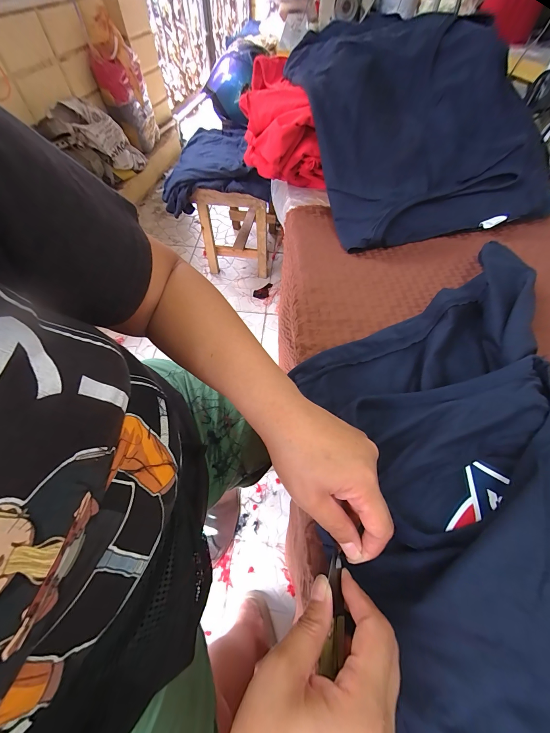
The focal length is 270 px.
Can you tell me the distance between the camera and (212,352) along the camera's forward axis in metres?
0.23

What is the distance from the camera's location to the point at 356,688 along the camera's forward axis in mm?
139

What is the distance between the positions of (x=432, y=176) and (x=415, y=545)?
1.722 ft

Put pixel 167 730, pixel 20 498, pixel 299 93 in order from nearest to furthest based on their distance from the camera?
1. pixel 20 498
2. pixel 167 730
3. pixel 299 93

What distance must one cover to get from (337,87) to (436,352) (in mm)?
509

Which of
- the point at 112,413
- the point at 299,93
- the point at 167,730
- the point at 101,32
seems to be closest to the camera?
the point at 112,413

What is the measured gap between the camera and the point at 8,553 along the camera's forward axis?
13.2 centimetres

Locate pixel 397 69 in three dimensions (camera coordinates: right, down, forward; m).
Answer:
(0.211, -0.512, 0.441)

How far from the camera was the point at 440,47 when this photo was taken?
1.384 feet

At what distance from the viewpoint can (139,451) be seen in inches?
8.77

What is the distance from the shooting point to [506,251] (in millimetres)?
363

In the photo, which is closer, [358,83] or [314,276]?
[314,276]

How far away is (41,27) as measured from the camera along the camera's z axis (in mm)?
1154

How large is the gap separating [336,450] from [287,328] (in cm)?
34.3

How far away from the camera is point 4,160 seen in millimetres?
129

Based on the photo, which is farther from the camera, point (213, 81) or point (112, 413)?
point (213, 81)

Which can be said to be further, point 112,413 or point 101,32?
point 101,32

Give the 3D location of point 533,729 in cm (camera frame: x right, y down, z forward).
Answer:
(16.1, 22.5, 17.4)

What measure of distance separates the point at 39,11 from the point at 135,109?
17.06 inches

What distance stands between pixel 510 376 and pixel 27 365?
1.228 ft

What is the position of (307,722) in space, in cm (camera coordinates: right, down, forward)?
(1.5, 16.4, 13.1)

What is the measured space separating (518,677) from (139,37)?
2.61m

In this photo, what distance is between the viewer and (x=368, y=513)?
0.18 m
